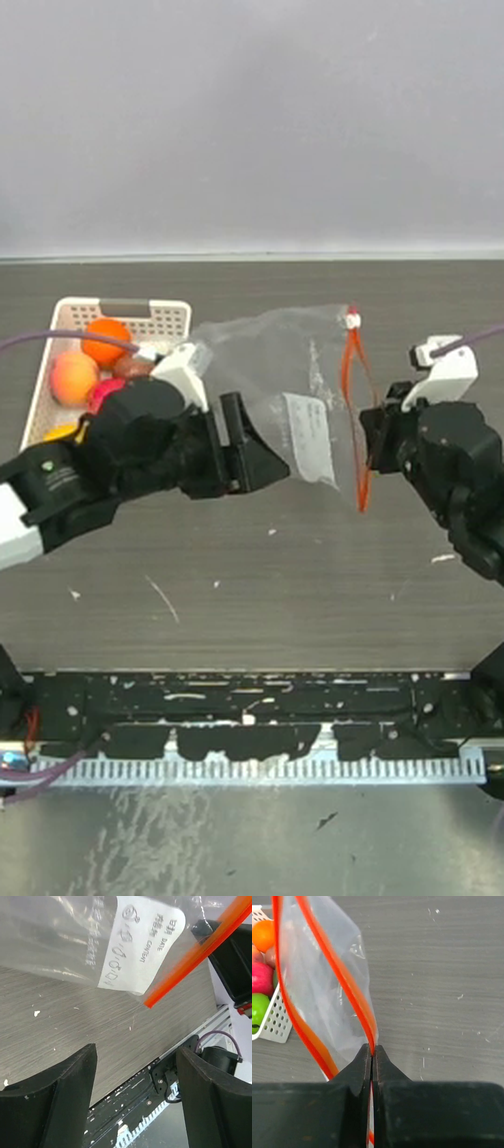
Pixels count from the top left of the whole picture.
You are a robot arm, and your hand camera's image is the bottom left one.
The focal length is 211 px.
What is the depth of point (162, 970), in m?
0.200
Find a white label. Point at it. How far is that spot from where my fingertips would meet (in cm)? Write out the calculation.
Where the fingertips would meet: at (135, 1049), depth ≈ 14.9 cm
White label: at (139, 950), depth ≈ 17.2 cm
Ahead = object depth - fingertip depth = 17.2 - 14.9 = 2.3 cm
Right of the fingertips ≈ 0.2 cm
Down from the fingertips ≈ -7.9 cm
Straight-line distance = √(ahead² + right² + down²) = √(2.3² + 0.2² + (-7.9)²) = 8.2 cm
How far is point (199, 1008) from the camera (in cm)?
61.2
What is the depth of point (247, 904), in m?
0.139
